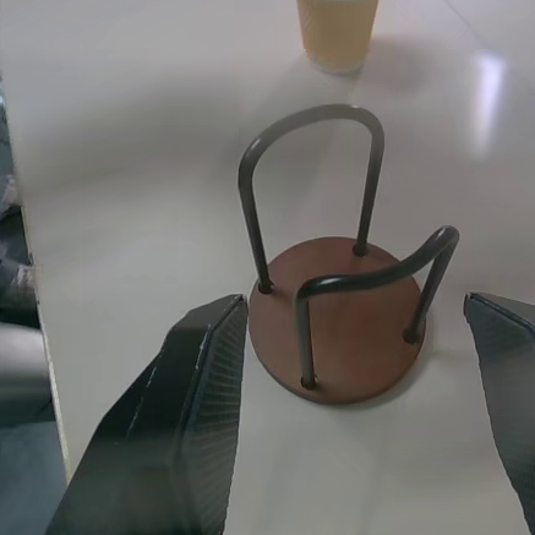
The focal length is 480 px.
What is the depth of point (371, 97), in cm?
38.8
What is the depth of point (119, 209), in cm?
33.1
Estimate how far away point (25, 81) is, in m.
0.40
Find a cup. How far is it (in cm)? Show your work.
Pixel: (337, 0)
Endpoints: (300, 22), (372, 22)
Size in pixels = 372 - 300 = 72 px
Physical size ≈ 5.5 cm
Distance from the camera = focal length * physical size / size in pixels = 480 * 5.5 / 72 = 36.7 cm
